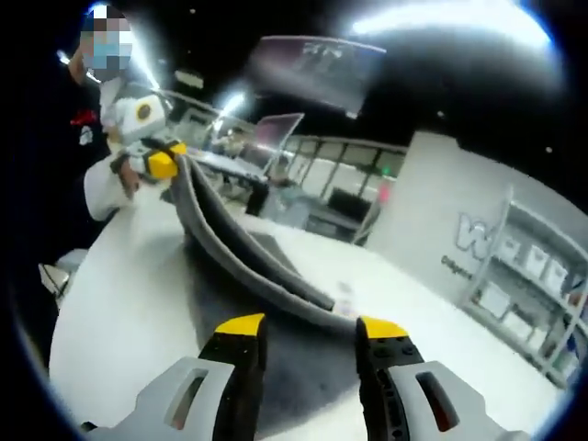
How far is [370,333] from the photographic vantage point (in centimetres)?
8.0

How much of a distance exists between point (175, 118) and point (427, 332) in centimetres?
404.5

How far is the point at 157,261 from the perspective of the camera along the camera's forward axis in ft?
0.641

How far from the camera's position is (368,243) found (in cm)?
283.4

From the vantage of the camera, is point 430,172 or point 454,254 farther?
point 430,172

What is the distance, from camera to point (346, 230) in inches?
107.82

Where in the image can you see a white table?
(120, 304)

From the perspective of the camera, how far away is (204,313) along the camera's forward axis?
0.168 m

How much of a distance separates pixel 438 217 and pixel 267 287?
2.759 metres

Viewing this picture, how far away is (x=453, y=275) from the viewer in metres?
1.964

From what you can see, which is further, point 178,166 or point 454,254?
point 454,254

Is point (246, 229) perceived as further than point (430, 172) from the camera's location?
No

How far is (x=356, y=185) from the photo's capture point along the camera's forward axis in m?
4.065

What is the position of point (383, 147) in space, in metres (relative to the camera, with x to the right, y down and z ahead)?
(1.616, -1.736, 3.676)

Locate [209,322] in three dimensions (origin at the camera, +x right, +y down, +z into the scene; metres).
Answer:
(-0.098, 0.093, 0.160)

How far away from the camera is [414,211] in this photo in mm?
2446

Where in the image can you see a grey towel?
(266, 304)

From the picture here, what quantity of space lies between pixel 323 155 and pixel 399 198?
9.499 feet

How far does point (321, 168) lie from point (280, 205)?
2.766 meters
